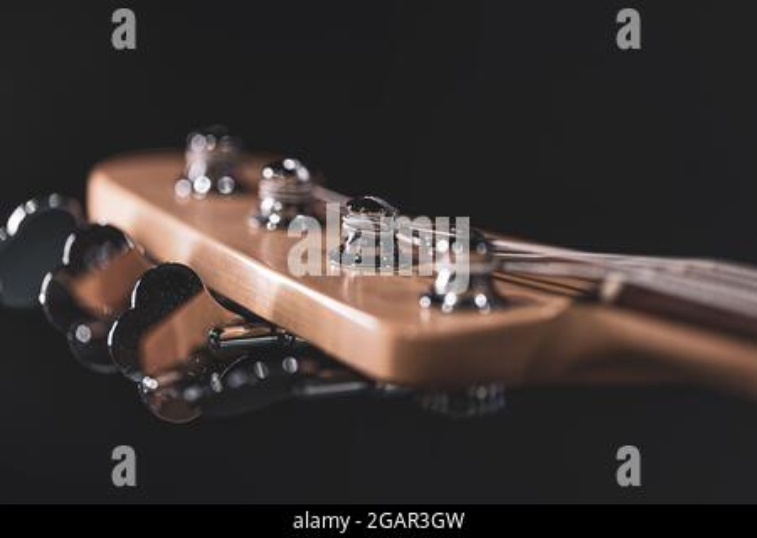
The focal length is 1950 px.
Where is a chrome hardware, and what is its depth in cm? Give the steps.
Location: (465, 279)
Endpoints: (451, 311), (475, 232)
Span in the image = √((475 − 451)² + (311 − 232)²) = 83 px
True span ≈ 1.9 cm
Depth = focal length × true span ÷ span in the image = 1950 × 1.9 ÷ 83 = 44.6 cm
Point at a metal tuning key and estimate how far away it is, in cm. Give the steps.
Location: (214, 352)
Endpoints: (116, 325), (389, 389)
Span in the image = √((389 − 116)² + (389 − 325)²) = 280 px
True span ≈ 6.8 cm
Depth = focal length × true span ÷ span in the image = 1950 × 6.8 ÷ 280 = 47.4 cm
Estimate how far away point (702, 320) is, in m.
0.419
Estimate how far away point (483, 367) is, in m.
0.424
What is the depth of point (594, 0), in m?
0.618
